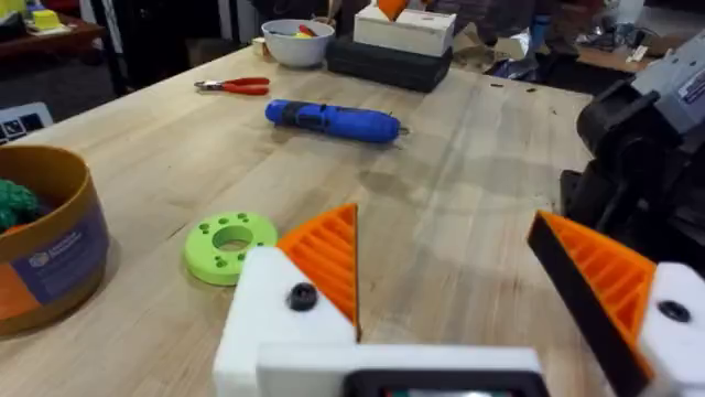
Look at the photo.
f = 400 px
I'd like the distance from the camera to the point at (313, 130). I need it in millimeters. Roughly is fine.
625
what is distance of the orange-brown bucket near (50, 238) to the camera
I need it in millimeters. Roughly is fine.
282
Give the depth of the green disc near (230, 245) relative to the camera. I need it in millimeters. Roughly is fine.
402
What's nearer the camera in this picture, the point at (272, 131) or the point at (169, 311)?
point at (169, 311)
